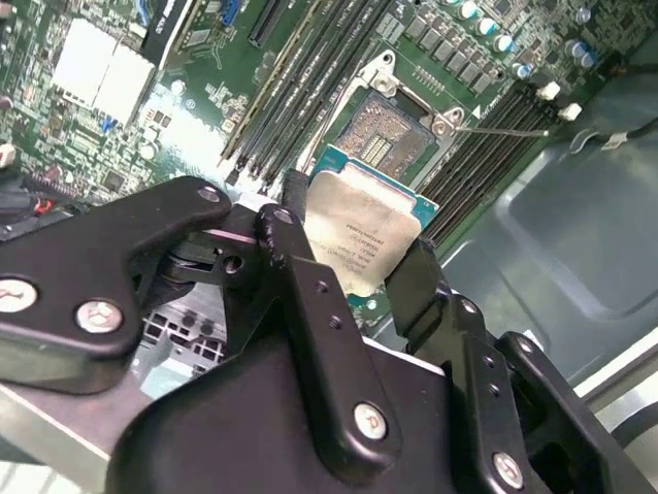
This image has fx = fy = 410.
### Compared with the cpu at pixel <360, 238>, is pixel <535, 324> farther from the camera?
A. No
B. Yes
B.

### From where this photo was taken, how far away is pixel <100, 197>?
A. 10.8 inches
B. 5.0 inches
A.

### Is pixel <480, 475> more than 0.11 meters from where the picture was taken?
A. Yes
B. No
B.

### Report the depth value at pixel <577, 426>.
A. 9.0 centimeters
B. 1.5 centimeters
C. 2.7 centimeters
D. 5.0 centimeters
A.

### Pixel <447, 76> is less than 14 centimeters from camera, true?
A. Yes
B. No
B.

